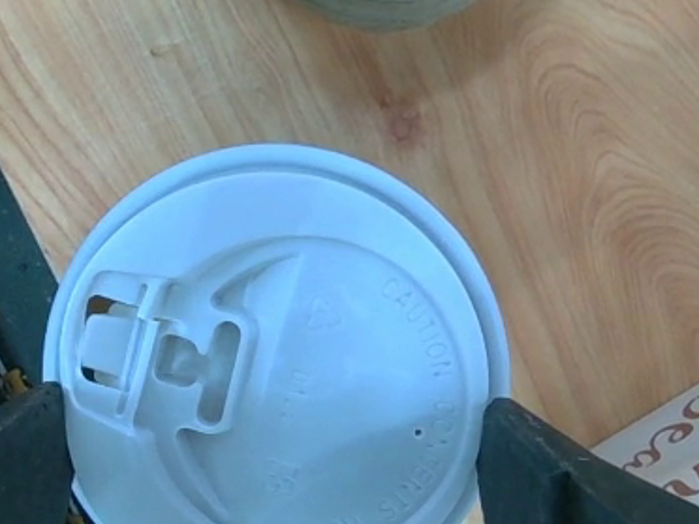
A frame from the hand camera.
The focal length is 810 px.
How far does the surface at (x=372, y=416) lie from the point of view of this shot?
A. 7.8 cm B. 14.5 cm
B.
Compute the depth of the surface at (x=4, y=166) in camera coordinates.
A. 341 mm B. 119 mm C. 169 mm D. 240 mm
D.
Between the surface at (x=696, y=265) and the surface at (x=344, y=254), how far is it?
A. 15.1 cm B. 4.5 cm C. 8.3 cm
A.
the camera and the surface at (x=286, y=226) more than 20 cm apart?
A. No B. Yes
A.
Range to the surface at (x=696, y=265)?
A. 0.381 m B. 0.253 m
B.
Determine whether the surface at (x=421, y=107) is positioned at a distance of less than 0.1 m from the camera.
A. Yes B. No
B.
